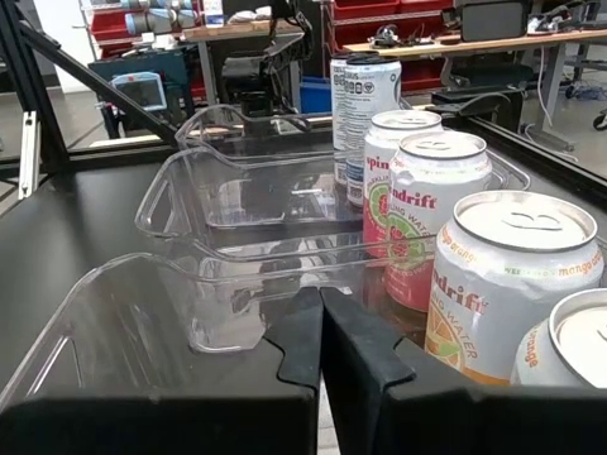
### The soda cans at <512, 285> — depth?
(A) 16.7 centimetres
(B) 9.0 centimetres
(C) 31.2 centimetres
(A) 16.7 centimetres

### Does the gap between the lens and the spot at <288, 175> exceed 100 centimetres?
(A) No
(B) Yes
(A) No

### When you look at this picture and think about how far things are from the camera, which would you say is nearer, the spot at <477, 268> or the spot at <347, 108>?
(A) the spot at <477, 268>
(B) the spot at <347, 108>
(A) the spot at <477, 268>

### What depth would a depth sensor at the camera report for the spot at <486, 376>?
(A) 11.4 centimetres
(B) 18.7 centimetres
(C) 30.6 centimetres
(B) 18.7 centimetres

